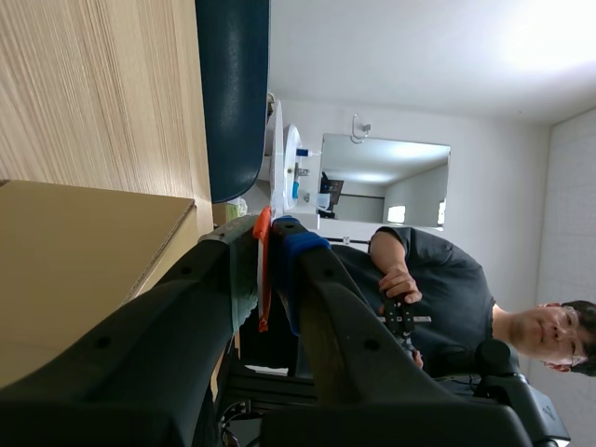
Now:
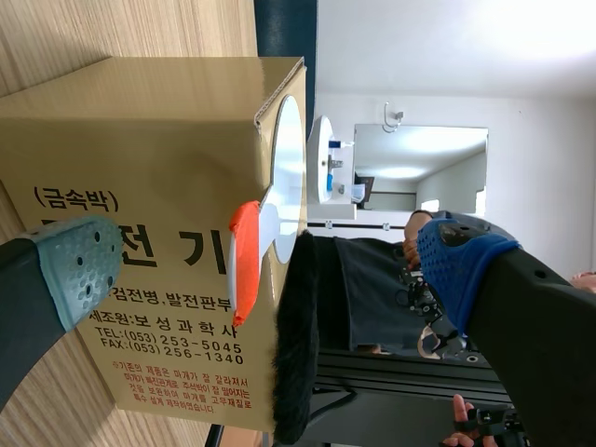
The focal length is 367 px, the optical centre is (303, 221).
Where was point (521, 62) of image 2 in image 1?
[483, 86]
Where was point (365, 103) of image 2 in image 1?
[334, 113]
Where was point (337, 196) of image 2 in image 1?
[302, 204]
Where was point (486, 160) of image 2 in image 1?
[447, 174]
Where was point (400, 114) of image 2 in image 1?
[368, 126]
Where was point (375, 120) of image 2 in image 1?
[343, 131]
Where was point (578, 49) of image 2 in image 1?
[533, 78]
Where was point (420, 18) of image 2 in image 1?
[388, 37]
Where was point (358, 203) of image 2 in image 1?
[323, 211]
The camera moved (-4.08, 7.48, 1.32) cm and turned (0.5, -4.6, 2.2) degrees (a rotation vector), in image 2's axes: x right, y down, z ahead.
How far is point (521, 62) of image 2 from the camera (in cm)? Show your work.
Match in image 1: (483, 86)
Lens distortion: small
Corrected for the turn = (483, 86) rotated by (-0.5, 4.6, -2.2) degrees = (515, 76)
Disparity in y = 76 - 62 = 14 px
Pixels from centre = 76 - 221 = -145 px
Depth = (focal length · move down - pixels from centre · move ahead) / disparity = (367 · 7.48 - (-145) · 1.32) / 14 = (2745.16 - (-191.4)) / 14 = 2936.56 / 14 = 209.8 cm
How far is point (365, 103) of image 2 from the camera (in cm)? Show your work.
Match in image 1: (334, 113)
Lens distortion: small
Corrected for the turn = (334, 113) rotated by (-0.5, 4.6, -2.2) degrees = (360, 114)
Disparity in y = 114 - 103 = 11 px
Pixels from centre = 114 - 221 = -107 px
Depth = (focal length · move down - pixels from centre · move ahead) / disparity = (367 · 7.48 - (-107) · 1.32) / 11 = (2745.16 - (-141.24)) / 11 = 2886.4 / 11 = 262.4 cm
